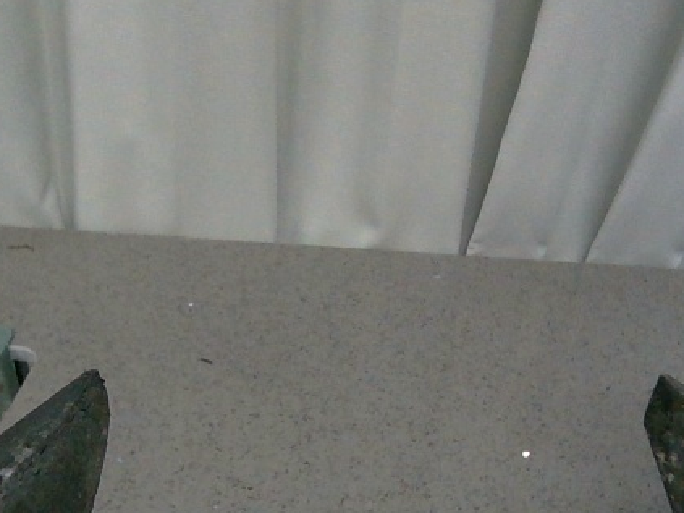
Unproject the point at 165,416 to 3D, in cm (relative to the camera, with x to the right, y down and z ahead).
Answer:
(-12.5, 11.4, 45.0)

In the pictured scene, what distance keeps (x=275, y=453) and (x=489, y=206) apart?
329 mm

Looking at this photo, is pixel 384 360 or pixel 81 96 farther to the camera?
pixel 81 96

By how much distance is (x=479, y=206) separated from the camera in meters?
0.65

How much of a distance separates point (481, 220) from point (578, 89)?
5.81 inches

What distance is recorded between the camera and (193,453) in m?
0.42

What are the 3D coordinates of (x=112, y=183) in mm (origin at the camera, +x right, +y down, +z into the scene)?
(-224, -71, 621)

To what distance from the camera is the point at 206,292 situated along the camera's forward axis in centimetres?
57.9

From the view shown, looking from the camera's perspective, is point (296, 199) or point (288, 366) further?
point (296, 199)

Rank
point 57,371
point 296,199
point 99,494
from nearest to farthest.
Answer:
point 99,494
point 57,371
point 296,199

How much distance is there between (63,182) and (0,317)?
0.531 ft

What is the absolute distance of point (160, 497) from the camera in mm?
392

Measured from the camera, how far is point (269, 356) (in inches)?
20.18

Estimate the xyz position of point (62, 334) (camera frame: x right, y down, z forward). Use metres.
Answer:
(-0.229, 0.064, 0.515)

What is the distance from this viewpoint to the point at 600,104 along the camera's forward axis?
590 mm

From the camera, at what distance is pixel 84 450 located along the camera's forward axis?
0.287 ft

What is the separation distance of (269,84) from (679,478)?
1.689 ft

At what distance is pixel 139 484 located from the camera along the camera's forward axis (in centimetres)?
39.9

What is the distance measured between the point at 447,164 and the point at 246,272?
213mm

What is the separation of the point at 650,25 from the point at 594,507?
394mm

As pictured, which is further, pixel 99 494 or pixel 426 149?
pixel 426 149

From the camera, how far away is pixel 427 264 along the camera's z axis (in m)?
0.65

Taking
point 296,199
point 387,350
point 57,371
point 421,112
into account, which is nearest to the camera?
point 57,371
